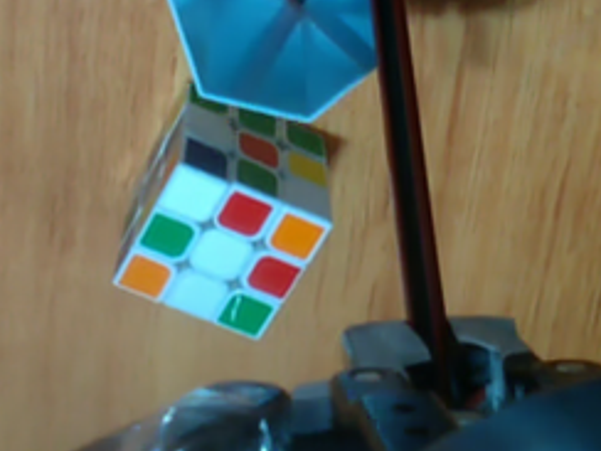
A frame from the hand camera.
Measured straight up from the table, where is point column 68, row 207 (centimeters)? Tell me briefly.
It's 0.0 cm up.

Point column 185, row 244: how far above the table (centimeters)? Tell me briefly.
It's 5.6 cm up.

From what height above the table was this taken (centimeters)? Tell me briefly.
It's 35.0 cm up.

